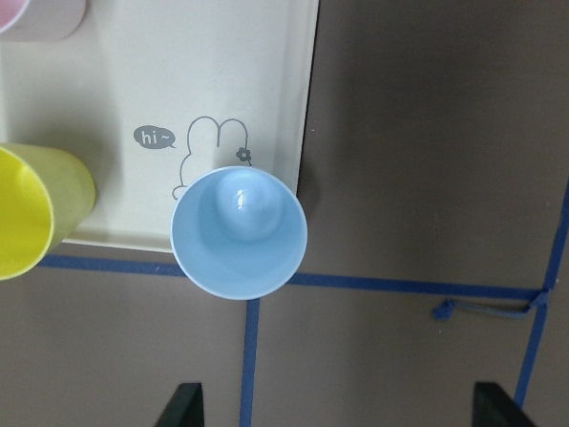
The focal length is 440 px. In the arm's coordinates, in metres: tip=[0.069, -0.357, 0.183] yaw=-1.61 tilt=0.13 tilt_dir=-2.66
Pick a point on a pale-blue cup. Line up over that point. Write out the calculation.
Pale-blue cup: at (239, 232)
Where the gripper would land: (309, 251)
Gap right in the image ~ -0.052 m
Gap up in the image ~ 0.019 m
Image right, in the arm's axes = (cos(yaw), sin(yaw)) = (cos(-1.61), sin(-1.61)) = (-0.039, -0.999)
Image up, in the arm's axes = (-sin(yaw), cos(yaw)) = (0.999, -0.039)
Move = gap right * image right + gap up * image up = -0.052 * (-0.039, -0.999) + 0.019 * (0.999, -0.039) = (0.021, 0.051) m
New position = tip + move = (0.069, -0.357) + (0.021, 0.051) = (0.090, -0.306) m
Length of the move = sqrt(0.021**2 + 0.051**2) = 0.055 m
Lined up before moving (within 0.02 m)? 0.055 >= 0.02, so no
